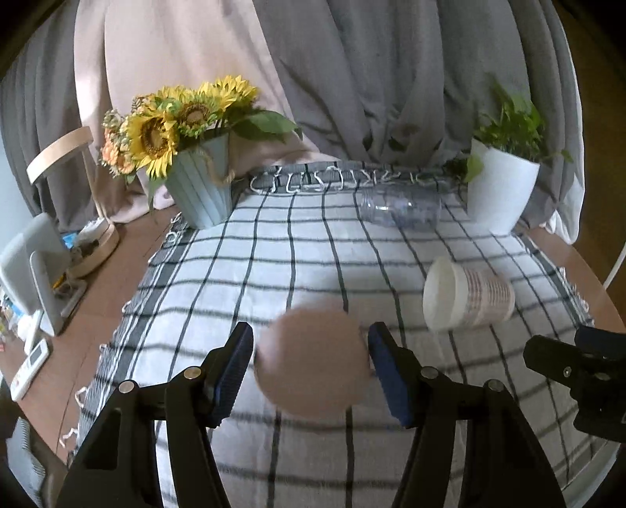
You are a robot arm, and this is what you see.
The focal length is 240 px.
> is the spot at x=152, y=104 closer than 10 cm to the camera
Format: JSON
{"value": false}
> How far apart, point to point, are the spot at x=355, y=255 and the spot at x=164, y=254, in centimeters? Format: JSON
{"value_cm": 32}
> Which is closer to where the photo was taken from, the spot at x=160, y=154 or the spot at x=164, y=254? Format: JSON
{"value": "spot at x=160, y=154"}
